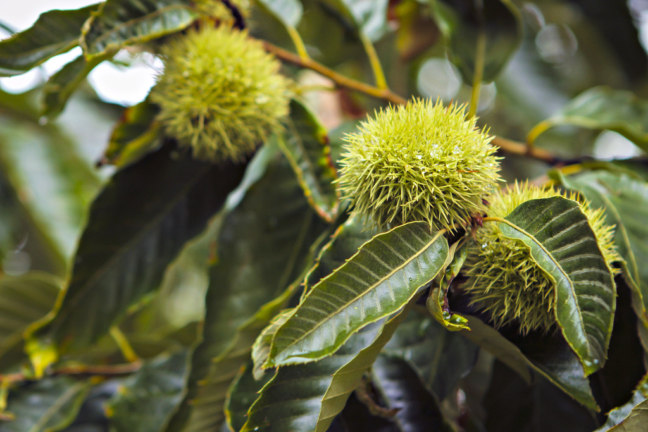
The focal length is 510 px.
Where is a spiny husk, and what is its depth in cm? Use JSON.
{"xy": [419, 166], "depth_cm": 19.5}
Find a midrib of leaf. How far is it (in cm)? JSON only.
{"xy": [364, 291], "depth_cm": 19.1}
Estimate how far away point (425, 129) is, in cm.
20.0
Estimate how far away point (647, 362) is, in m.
0.218
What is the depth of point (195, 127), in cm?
27.2
